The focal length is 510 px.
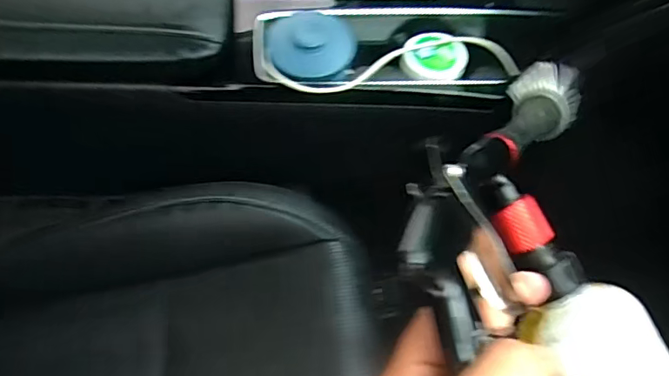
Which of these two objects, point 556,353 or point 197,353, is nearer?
point 556,353

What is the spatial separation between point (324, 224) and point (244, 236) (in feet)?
0.242

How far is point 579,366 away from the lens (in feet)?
0.886

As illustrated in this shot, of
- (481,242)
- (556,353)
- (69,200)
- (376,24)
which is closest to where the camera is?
(481,242)

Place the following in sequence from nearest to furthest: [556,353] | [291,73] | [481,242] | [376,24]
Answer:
[481,242] < [556,353] < [291,73] < [376,24]

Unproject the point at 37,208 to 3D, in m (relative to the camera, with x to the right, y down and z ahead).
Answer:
(-0.312, 0.021, 0.532)

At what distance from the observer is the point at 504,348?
0.201 m

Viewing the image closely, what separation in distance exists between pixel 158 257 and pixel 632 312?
0.383m

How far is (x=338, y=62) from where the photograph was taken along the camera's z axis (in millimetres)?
447

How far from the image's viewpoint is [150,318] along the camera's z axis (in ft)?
1.553

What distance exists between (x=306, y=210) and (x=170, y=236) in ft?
0.420

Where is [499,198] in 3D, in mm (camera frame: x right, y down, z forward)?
(95, 6, 292)

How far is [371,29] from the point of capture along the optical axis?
1.632 ft

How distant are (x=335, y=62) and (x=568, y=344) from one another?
288 millimetres

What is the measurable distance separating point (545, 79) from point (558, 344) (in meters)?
0.225

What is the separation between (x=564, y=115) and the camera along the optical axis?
0.398m

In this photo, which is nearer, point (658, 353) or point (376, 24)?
point (658, 353)

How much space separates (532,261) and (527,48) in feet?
1.128

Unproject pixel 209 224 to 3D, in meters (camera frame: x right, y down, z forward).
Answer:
(-0.114, 0.034, 0.463)

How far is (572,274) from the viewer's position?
285 mm

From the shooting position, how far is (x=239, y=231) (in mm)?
460

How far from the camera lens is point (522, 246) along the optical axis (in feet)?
0.956

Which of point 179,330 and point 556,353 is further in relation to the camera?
point 179,330
